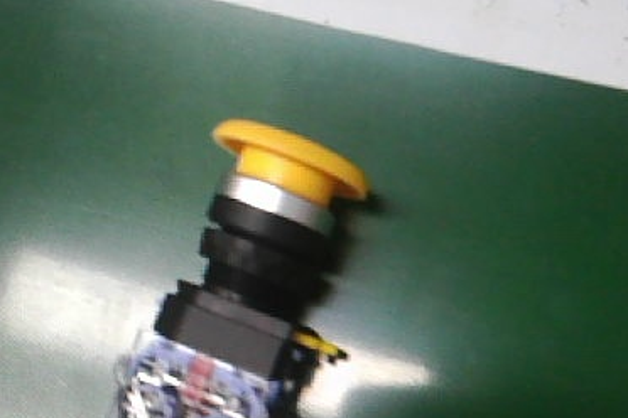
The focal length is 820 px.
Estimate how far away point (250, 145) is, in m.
0.180
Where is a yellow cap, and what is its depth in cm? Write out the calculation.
Position in the image: (274, 155)
Endpoints: (213, 132), (367, 193)
Size in the image = sqrt((367 - 213)^2 + (193 - 132)^2) = 166 px
Physical size ≈ 3.7 cm
Depth = focal length * physical size / size in the image = 820 * 3.7 / 166 = 18.3 cm
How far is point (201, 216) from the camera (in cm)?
20.5
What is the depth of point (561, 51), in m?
0.254
